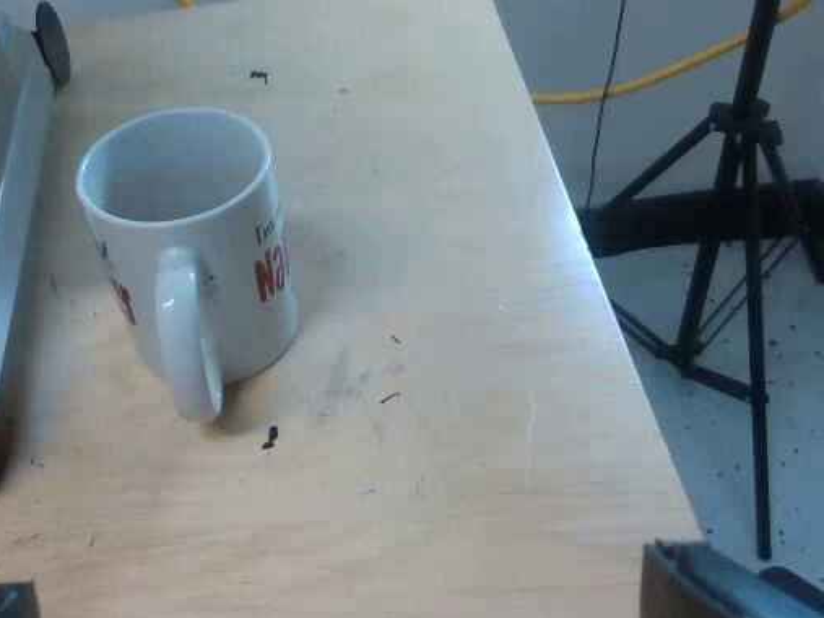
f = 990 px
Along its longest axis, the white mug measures twelve centimetres.
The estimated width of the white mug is eight centimetres.
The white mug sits forty-five centimetres from the camera.
